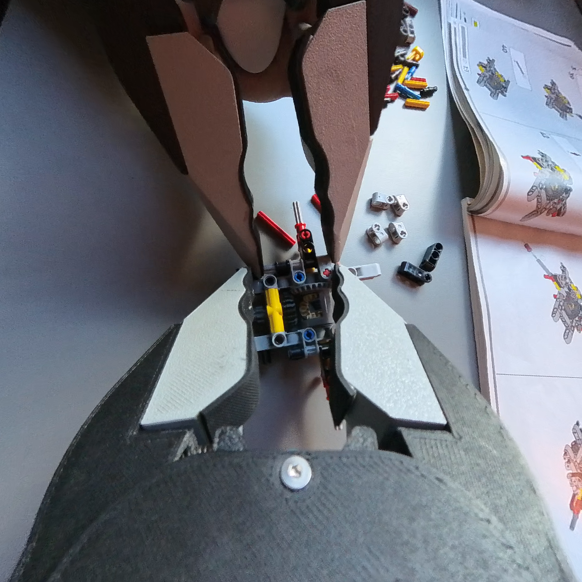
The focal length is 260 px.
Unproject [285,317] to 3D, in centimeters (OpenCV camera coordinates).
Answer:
(-0.3, 1.5, 14.6)

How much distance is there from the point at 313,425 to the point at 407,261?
0.429ft

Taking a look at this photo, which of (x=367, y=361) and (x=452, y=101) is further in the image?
(x=452, y=101)

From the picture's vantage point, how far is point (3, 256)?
13.8 centimetres

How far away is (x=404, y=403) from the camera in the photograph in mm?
66

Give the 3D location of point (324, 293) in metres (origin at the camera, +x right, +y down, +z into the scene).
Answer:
(0.019, 0.001, 0.148)

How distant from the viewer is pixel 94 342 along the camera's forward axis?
0.138 metres

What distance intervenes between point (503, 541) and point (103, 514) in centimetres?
6.6

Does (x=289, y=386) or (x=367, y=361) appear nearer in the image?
(x=367, y=361)

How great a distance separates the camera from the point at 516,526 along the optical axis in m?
0.045

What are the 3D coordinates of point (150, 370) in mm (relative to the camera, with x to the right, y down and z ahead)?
(-40, 23, 75)

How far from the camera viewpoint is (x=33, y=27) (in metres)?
0.171

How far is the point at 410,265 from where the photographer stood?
183 mm

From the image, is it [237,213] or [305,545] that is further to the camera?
[237,213]

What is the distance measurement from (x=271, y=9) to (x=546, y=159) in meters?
0.228

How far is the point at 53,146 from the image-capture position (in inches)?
6.15

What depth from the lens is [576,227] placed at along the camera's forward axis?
20.6cm

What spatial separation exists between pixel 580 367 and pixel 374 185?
8.39 inches

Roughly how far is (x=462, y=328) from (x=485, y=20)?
1.113ft

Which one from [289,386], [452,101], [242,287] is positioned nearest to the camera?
[242,287]

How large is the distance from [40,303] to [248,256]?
11.1cm

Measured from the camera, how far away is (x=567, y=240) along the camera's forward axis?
8.87 inches

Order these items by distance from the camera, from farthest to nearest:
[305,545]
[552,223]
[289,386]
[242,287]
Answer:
[552,223] > [289,386] > [242,287] > [305,545]
